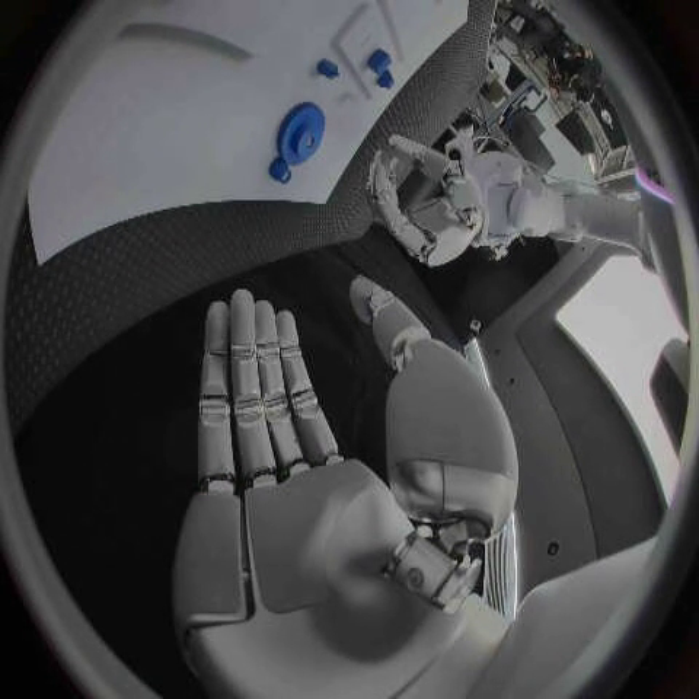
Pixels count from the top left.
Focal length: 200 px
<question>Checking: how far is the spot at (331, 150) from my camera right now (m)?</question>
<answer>0.226 metres</answer>
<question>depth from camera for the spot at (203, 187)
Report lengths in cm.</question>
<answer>12.5 centimetres</answer>
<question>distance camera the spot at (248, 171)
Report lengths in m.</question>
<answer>0.154 metres</answer>
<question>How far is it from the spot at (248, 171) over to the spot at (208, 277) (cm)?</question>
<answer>12.6 centimetres</answer>
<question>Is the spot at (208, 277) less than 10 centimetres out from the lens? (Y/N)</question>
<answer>N</answer>
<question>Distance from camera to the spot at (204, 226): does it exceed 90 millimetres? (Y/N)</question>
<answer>Y</answer>
